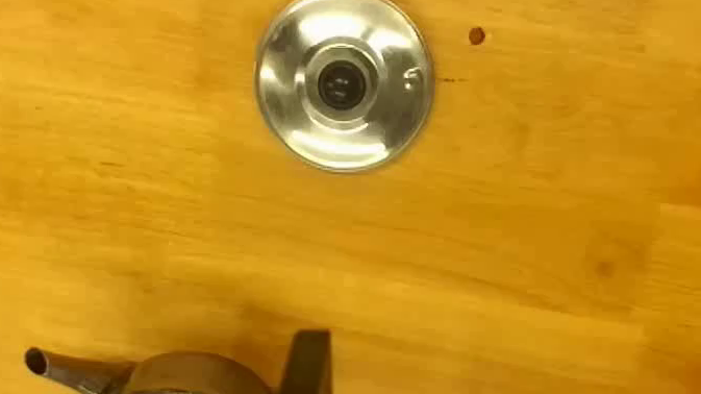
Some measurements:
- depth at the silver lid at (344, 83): 39.0 centimetres
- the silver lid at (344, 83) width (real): 9.2 centimetres
